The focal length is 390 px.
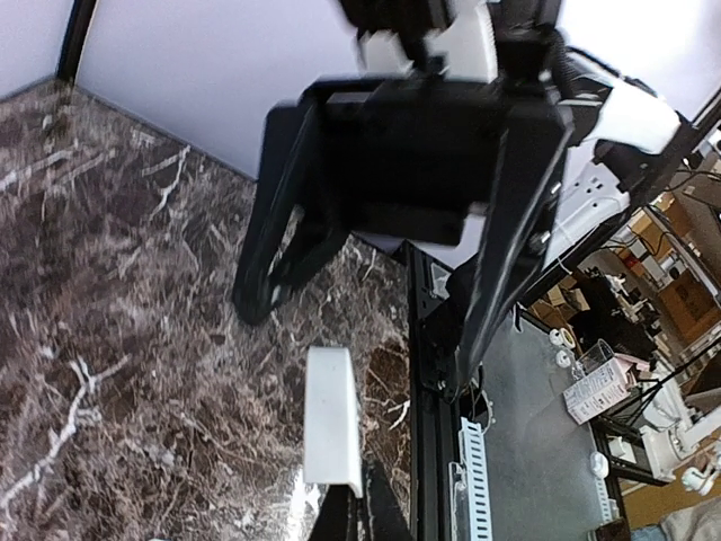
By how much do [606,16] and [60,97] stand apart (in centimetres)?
85.9

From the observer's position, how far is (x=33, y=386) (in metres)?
0.227

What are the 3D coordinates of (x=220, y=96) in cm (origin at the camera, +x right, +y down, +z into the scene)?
(-21.6, -29.0, 57.1)

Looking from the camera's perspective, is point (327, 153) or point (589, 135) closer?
point (327, 153)

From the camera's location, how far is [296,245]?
14.7cm

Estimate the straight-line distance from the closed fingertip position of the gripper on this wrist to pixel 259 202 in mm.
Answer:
86

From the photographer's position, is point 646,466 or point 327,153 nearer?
point 327,153

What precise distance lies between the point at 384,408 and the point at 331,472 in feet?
1.244

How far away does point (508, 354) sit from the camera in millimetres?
661

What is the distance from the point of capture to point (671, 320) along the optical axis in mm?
3717

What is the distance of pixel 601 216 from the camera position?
0.378m

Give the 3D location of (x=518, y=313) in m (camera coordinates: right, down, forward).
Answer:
(0.356, 0.089, 0.766)

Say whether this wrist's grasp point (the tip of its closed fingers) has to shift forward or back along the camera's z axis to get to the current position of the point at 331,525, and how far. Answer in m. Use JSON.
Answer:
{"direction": "back", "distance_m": 0.029}

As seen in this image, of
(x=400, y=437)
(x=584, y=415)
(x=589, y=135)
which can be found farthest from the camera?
(x=584, y=415)

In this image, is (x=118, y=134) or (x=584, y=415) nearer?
(x=118, y=134)

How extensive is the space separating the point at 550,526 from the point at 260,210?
1.913ft

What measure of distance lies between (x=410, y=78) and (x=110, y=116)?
554mm

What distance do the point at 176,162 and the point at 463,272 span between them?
0.428 metres

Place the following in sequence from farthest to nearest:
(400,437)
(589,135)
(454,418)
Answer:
(454,418), (400,437), (589,135)

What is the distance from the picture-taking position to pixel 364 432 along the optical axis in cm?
38.8

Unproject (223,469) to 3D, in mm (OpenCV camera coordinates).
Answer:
(-106, 165, 282)

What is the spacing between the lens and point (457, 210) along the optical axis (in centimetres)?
14.8

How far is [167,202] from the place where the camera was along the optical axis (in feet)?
1.461

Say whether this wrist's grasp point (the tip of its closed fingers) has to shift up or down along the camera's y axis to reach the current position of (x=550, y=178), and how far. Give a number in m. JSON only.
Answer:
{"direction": "up", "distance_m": 0.080}

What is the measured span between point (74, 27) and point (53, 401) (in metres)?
0.622

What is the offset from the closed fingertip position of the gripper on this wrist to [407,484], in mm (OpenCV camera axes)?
(58, 173, 276)

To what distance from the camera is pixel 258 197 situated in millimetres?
119
